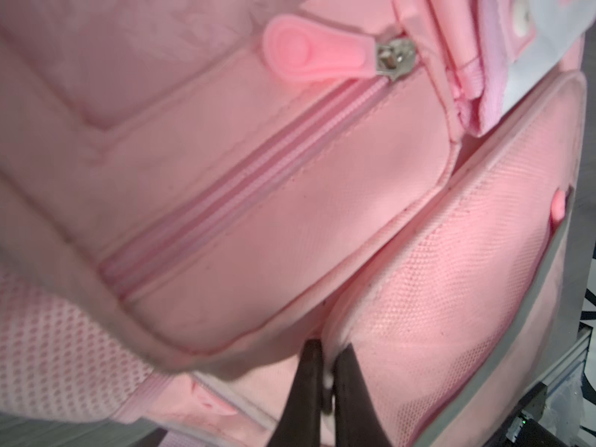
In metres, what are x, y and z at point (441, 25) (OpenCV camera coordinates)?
(0.051, -0.066, 0.082)

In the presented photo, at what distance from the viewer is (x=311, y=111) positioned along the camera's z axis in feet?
0.248

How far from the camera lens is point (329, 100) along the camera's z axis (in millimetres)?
76

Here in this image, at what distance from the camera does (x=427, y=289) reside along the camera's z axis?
0.109m

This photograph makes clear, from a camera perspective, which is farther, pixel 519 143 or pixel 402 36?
pixel 519 143

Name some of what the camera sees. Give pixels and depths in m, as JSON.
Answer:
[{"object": "bag", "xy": [268, 194], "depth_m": 0.077}]

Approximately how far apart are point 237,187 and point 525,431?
0.566 m

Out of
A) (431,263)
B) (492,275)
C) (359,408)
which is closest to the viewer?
(359,408)

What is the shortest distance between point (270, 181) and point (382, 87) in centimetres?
4.7

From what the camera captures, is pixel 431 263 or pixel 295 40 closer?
pixel 295 40

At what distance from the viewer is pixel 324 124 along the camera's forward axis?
77mm

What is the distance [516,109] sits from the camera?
0.378ft

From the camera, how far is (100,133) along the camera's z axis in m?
0.069

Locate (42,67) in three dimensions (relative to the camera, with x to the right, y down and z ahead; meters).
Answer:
(-0.061, -0.035, 0.066)

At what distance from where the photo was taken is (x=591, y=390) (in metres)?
0.515

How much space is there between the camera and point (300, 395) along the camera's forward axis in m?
0.068

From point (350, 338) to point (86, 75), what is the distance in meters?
0.106

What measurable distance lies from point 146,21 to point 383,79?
0.069m
